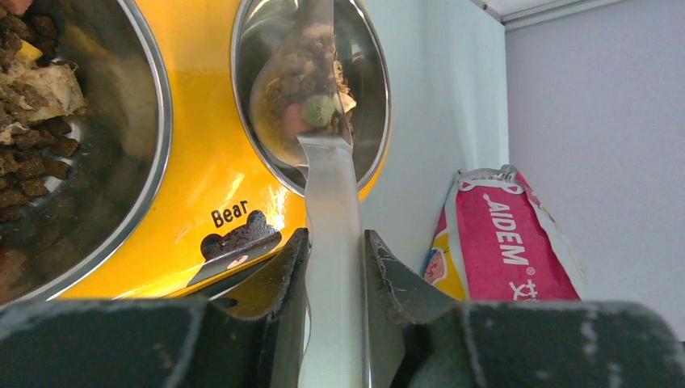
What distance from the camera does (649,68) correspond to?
0.620 metres

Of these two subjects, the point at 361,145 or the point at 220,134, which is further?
the point at 361,145

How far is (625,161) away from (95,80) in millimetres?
830

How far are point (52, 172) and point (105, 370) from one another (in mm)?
138

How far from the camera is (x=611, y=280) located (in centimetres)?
71.0

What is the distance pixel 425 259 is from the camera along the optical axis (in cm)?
42.7

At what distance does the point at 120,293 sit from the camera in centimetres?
12.4

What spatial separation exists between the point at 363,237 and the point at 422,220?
298 millimetres

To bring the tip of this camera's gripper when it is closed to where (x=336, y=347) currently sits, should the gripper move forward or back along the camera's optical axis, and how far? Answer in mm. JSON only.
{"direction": "back", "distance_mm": 37}

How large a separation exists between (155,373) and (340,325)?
91 mm

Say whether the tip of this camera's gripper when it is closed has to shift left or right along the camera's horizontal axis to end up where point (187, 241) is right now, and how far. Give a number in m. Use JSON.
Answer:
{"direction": "left", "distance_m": 0.062}

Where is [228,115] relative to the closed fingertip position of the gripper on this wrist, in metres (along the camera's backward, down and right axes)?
(-0.008, -0.054, -0.051)

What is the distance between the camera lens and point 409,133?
1.290 ft

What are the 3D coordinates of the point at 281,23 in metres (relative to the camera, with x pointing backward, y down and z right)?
(-0.180, -0.090, -0.033)

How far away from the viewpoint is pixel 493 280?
350mm

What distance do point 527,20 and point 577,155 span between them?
0.975 ft

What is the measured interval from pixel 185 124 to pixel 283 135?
0.135 ft

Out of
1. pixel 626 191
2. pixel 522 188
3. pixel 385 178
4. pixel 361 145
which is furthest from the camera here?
pixel 626 191

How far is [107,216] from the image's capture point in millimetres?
125

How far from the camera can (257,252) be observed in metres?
0.170

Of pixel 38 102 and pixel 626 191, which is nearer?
pixel 38 102

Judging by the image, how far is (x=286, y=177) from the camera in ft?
0.588

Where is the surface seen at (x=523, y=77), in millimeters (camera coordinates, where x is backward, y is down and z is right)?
(-748, -255, 386)

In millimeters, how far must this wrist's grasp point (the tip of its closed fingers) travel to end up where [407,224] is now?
253

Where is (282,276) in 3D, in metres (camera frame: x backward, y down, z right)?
(-0.092, 0.022, -0.017)

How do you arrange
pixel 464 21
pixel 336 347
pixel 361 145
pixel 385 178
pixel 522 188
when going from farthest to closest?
pixel 464 21 → pixel 522 188 → pixel 385 178 → pixel 361 145 → pixel 336 347

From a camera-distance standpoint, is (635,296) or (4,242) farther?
(635,296)
